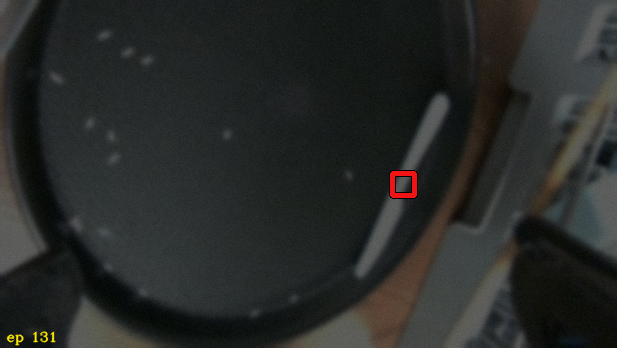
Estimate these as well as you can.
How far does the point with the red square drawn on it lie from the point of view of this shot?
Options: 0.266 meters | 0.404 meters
0.404 meters
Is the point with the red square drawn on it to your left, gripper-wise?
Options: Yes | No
No
